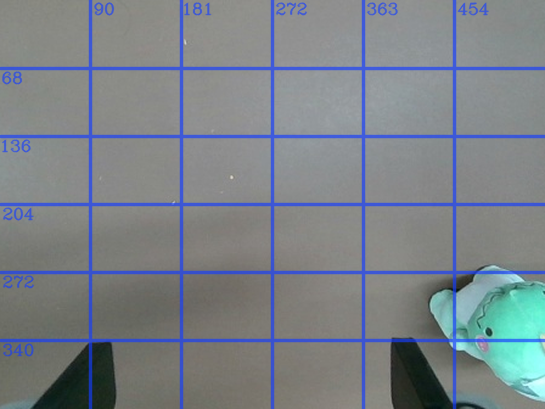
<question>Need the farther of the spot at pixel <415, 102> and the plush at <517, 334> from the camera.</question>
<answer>spot at pixel <415, 102></answer>
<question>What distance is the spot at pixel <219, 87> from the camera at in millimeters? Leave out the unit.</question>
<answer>583</answer>
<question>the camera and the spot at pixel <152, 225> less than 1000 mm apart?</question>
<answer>Yes</answer>
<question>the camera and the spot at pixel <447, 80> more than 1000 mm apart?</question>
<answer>No</answer>
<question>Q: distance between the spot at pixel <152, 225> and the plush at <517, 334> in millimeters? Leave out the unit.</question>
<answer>427</answer>
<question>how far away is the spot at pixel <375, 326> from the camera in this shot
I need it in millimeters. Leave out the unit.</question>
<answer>615</answer>
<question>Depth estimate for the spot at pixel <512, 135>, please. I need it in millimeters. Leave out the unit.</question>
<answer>581</answer>
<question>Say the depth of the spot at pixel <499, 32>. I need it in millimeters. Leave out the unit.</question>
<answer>565</answer>
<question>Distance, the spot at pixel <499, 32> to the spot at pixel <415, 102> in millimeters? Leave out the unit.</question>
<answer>136</answer>
